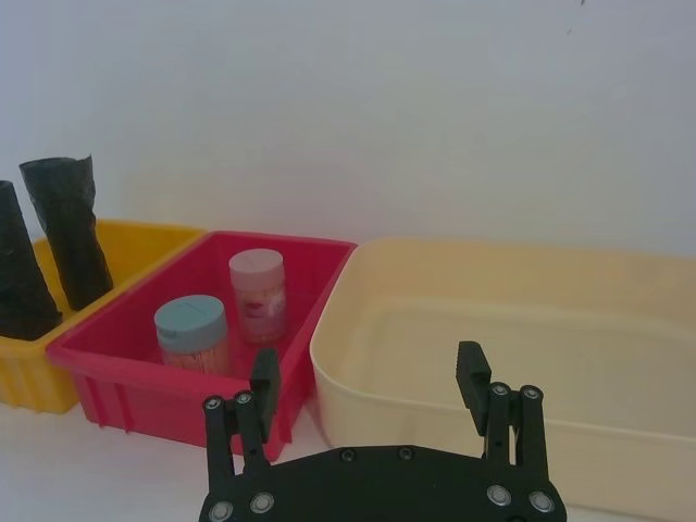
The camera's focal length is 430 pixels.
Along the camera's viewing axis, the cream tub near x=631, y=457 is 220 millimeters out.
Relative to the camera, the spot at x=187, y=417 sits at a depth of 296 millimeters.
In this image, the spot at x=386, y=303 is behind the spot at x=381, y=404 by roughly 236 millimeters.
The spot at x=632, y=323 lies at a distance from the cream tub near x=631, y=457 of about 255 millimeters.
